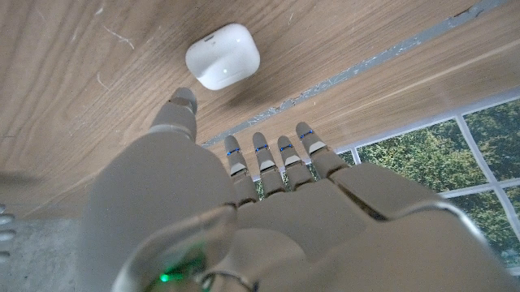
Operator: How long is the case in reality? [cm] Leave out the unit.
Robot: 5.6
Operator: What distance is the case from the camera at? [cm] Leave out the unit.
Robot: 14.3
